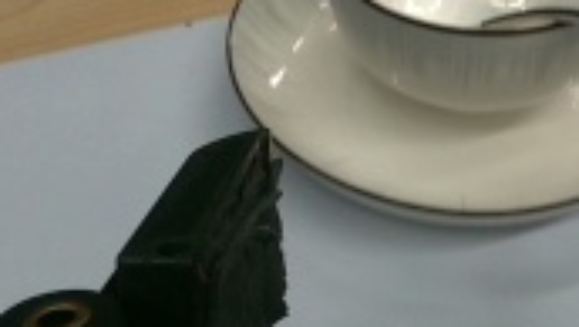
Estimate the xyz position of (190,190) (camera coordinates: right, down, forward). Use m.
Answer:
(-0.012, 0.003, 0.090)

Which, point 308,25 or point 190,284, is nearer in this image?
point 190,284

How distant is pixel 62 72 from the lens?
329 mm

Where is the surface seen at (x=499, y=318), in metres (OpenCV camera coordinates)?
(0.068, 0.050, 0.230)

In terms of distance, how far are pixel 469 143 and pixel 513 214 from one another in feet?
0.186

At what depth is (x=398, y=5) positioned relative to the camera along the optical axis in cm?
28.8

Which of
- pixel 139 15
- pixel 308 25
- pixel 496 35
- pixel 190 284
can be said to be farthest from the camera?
pixel 139 15

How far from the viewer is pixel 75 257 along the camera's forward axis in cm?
26.5

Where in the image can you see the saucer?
[338, 65]

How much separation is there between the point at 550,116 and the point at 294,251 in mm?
110

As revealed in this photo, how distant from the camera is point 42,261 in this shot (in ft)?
0.871

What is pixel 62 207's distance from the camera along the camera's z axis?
28.0 centimetres

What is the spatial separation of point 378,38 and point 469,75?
0.103 ft

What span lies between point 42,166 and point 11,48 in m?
0.107

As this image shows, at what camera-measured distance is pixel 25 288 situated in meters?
0.260

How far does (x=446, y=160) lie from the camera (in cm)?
26.6

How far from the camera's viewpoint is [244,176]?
0.304 feet

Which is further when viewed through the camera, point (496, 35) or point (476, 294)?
point (476, 294)
